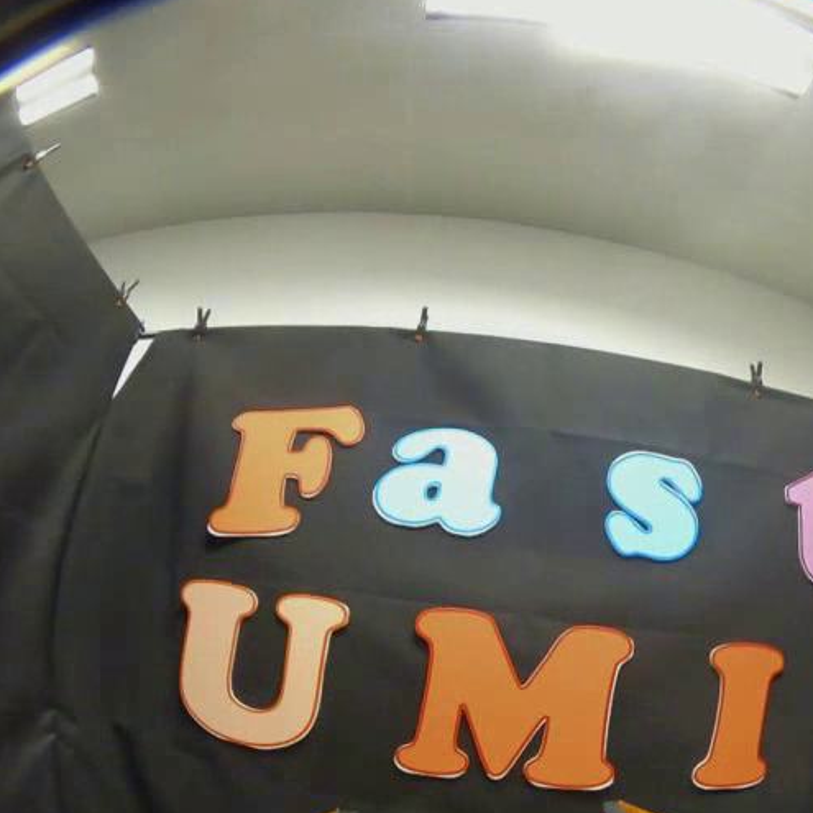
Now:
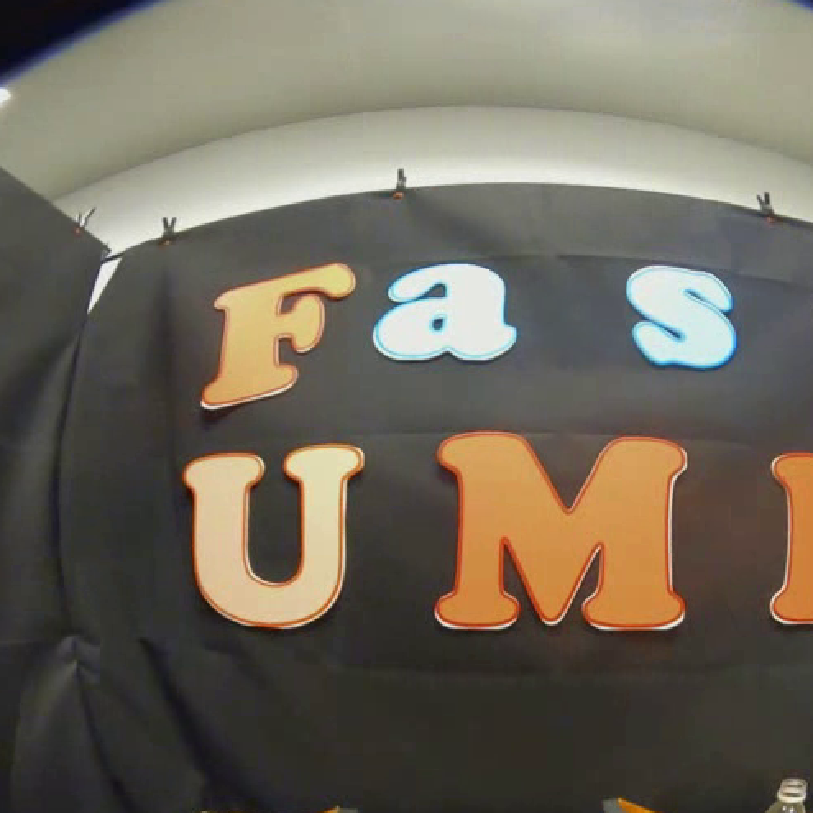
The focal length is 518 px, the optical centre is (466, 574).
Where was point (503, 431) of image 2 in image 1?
[475, 608]
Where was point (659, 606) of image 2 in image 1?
[592, 772]
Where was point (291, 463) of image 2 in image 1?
[282, 606]
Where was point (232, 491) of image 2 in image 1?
[225, 620]
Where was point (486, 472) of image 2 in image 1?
[455, 645]
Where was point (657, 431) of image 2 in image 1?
[612, 620]
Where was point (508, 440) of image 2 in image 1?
[478, 619]
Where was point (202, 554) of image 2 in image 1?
[189, 670]
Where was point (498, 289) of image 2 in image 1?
[491, 463]
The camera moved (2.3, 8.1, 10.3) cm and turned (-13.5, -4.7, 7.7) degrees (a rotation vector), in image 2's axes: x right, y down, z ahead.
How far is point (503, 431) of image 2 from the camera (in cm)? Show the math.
Match in image 1: (475, 608)
Lens distortion: too large to triangulate
Estimated depth ~ 67.8 cm
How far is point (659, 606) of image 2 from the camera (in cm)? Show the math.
Match in image 1: (592, 772)
Lens distortion: too large to triangulate
Estimated depth ~ 62.9 cm
